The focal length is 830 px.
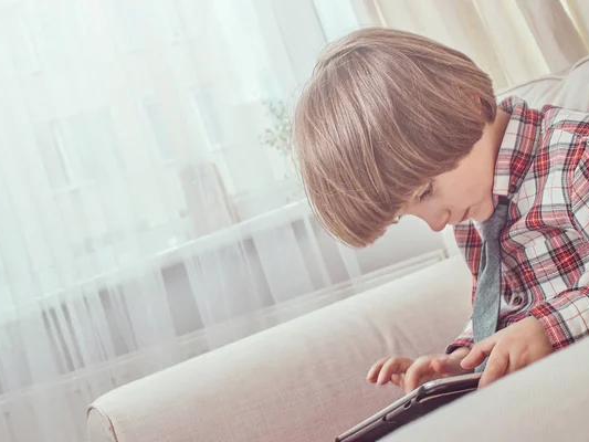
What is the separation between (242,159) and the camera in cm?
194

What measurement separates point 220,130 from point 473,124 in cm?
97

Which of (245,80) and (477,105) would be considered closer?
(477,105)

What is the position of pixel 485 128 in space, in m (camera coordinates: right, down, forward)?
(0.26, -0.12, 1.11)

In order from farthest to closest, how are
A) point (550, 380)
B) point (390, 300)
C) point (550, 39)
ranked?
1. point (550, 39)
2. point (390, 300)
3. point (550, 380)

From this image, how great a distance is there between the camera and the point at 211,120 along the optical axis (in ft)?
6.39

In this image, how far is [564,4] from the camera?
1826 millimetres

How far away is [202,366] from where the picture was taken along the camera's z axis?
3.85ft

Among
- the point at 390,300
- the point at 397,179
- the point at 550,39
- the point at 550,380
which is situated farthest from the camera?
the point at 550,39

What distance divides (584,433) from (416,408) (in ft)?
1.28

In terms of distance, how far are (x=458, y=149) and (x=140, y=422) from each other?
0.53m

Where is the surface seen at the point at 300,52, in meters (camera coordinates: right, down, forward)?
(0.01, -0.40, 1.98)

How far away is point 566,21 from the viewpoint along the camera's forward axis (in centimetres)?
180

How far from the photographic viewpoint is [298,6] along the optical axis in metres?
2.00

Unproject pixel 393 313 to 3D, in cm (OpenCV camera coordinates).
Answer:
(15, 14, 129)

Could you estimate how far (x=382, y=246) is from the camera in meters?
2.00

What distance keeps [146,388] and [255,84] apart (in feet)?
3.34

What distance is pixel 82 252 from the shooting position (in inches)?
73.8

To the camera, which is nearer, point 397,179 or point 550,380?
point 550,380

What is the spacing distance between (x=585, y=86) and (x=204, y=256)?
938 mm

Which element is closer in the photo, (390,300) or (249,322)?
(390,300)

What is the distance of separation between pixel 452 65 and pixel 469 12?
916 millimetres

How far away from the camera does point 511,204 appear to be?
1.11 meters
